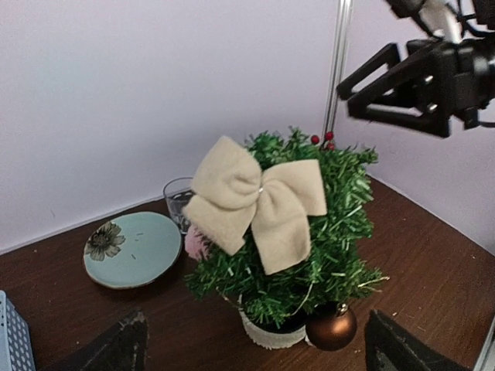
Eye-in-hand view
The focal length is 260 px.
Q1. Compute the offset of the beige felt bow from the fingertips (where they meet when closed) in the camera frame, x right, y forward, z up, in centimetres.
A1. (-1.1, 7.4, 5.1)

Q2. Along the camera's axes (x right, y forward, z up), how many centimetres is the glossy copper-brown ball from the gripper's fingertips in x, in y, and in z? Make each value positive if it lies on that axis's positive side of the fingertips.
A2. (6.7, 10.4, -6.0)

